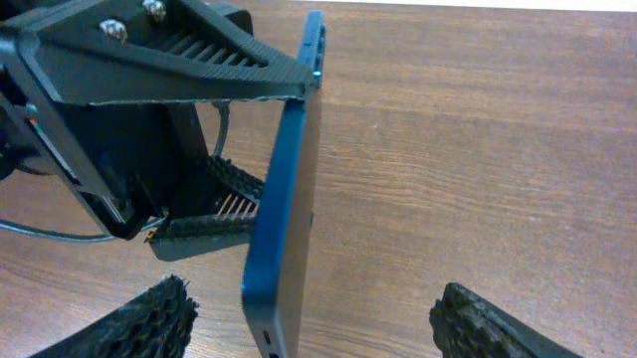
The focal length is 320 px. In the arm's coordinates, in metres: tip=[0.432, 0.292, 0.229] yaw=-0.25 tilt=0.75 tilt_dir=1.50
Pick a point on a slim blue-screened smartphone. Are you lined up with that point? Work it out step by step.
Slim blue-screened smartphone: pixel (291, 199)
Going straight down, the gripper lands at: (315, 296)
Offset right in the image ≈ -0.002 m
Offset up in the image ≈ 0.024 m
Image right, in the arm's axes = (cos(yaw), sin(yaw)) = (cos(-0.25), sin(-0.25)) = (0.969, -0.247)
Image up, in the arm's axes = (-sin(yaw), cos(yaw)) = (0.247, 0.969)
Move = offset right · image right + offset up · image up = -0.002 · (0.969, -0.247) + 0.024 · (0.247, 0.969) = (0.004, 0.024) m
Goal = tip + move = (0.432, 0.292) + (0.004, 0.024) = (0.436, 0.316) m
Length of the move = √(0.004² + 0.024²) = 0.024 m
Lined up (within 0.02 m)? 0.024 ≥ 0.02, so no
